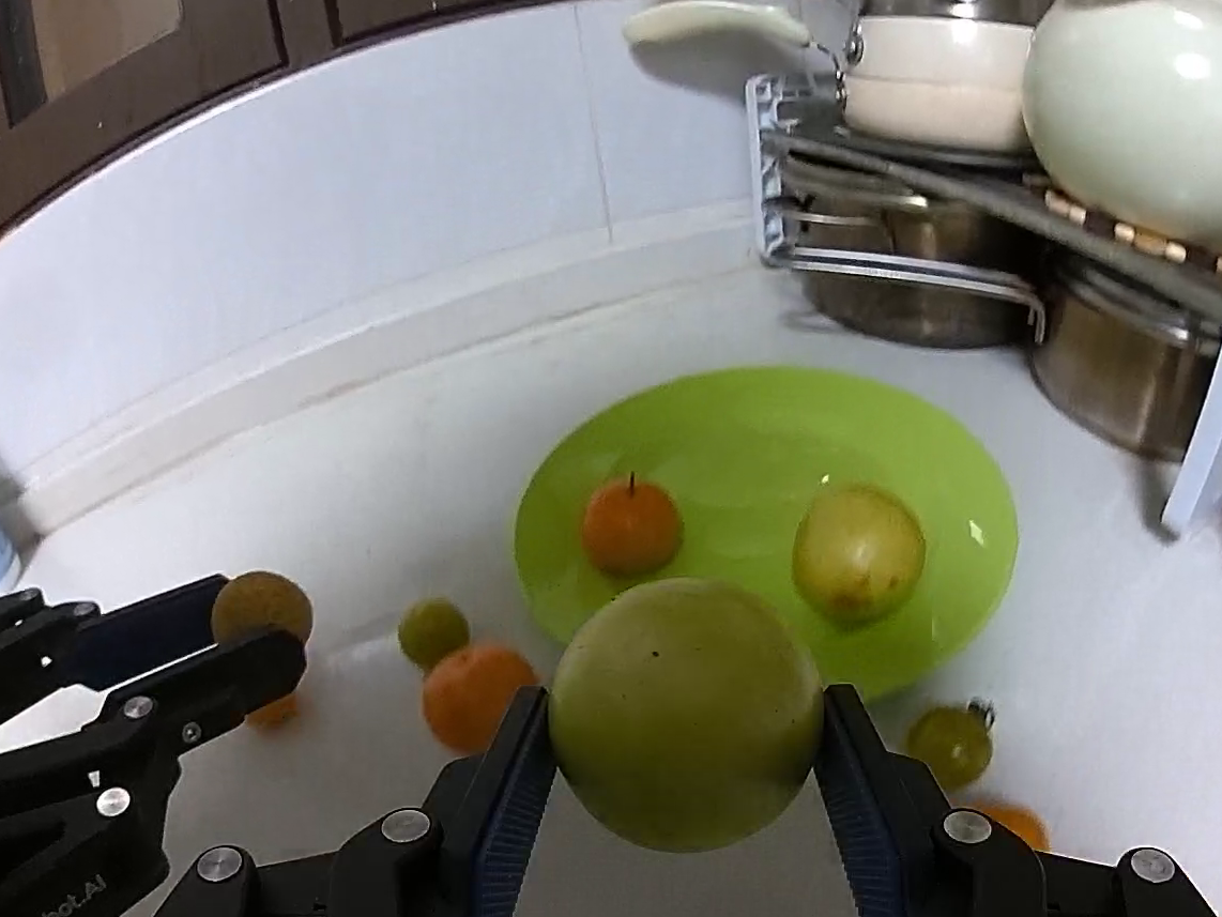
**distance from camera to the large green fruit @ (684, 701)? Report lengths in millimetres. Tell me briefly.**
The depth of the large green fruit @ (684, 701) is 93 mm.

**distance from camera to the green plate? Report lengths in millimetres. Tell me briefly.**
The depth of the green plate is 333 mm.

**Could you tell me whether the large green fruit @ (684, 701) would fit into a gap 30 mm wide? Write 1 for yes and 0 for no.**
0

